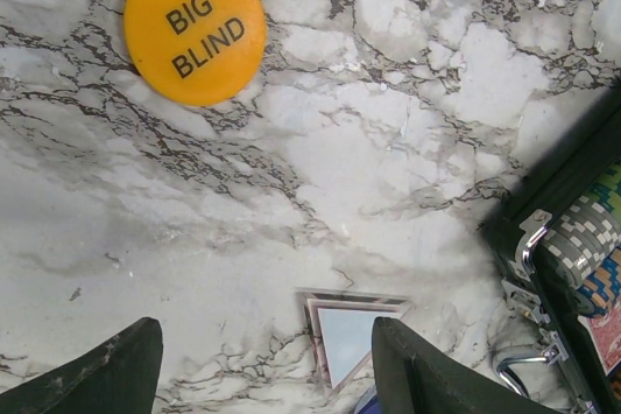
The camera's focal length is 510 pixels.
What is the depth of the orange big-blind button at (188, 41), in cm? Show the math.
Real size ≈ 4.7 cm
Endpoints: (126, 41), (265, 41)
Size in pixels = 265 - 126 = 139 px
Depth = focal length × real size / size in pixels = 510 × 4.7 / 139 = 17.2 cm
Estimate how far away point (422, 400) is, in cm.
9.6
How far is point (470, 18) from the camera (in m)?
0.218
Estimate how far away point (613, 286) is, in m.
0.278
